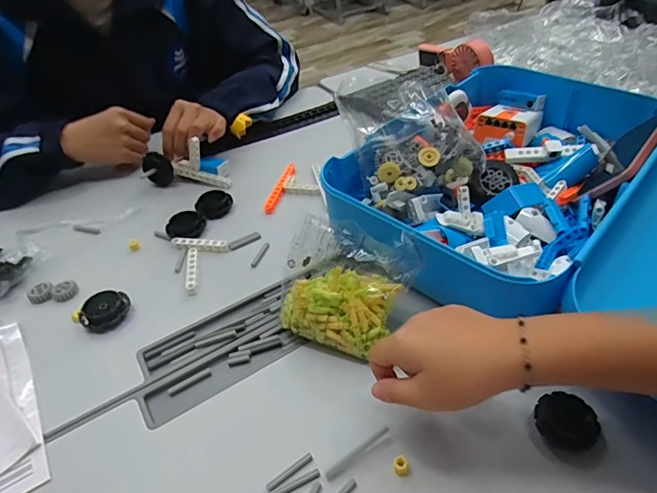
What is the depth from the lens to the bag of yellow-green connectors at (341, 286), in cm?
44.2
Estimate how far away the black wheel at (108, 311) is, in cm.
49.2
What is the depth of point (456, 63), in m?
0.875
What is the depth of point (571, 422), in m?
0.374
